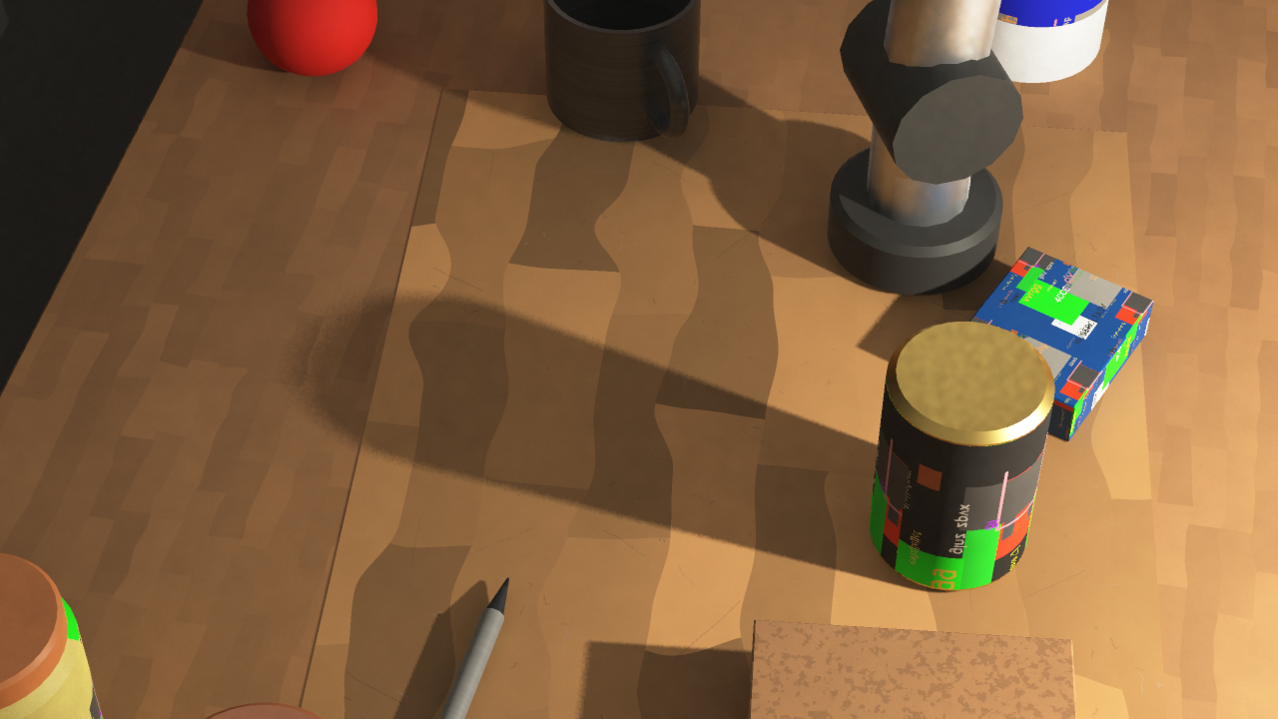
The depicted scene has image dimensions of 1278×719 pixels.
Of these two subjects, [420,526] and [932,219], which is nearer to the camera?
[420,526]

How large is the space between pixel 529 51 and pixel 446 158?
0.332ft

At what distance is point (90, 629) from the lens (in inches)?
42.97

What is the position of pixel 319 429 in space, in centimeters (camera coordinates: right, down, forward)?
(-15.6, 3.5, 117.5)

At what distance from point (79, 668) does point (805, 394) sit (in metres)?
0.395

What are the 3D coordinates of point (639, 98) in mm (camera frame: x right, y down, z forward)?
(0, -141, 1298)

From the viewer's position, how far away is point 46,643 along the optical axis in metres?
0.946

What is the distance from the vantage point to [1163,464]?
116.1 cm

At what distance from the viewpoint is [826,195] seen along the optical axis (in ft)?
4.236

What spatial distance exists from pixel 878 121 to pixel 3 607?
1.575 feet

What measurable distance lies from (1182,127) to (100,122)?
732 mm

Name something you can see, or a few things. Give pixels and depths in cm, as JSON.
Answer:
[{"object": "can", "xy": [959, 453], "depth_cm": 103.4}, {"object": "mug", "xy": [622, 66], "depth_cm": 128.0}]

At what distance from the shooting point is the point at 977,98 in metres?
1.152

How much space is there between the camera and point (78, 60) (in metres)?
1.573

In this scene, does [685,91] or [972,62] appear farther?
[685,91]

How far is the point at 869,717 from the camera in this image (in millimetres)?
1016

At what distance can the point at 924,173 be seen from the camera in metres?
1.178
